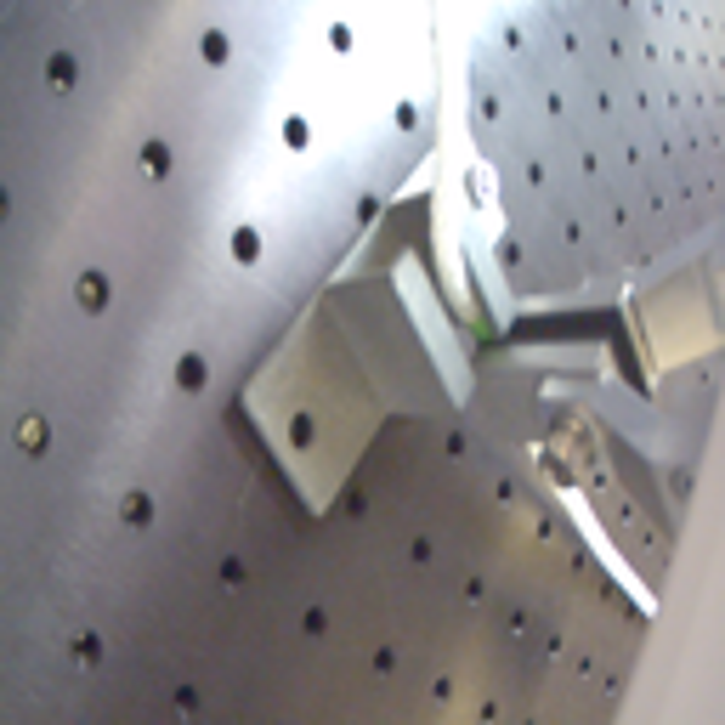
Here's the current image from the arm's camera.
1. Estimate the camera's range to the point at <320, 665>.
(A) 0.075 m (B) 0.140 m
B
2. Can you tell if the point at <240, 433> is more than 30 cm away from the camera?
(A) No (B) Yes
A
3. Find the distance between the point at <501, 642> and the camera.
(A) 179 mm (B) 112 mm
A
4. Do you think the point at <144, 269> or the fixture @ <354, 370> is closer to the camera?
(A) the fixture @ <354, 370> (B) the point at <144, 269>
B
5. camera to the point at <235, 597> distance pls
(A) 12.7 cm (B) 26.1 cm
A
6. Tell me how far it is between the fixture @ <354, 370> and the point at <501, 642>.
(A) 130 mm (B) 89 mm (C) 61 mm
B
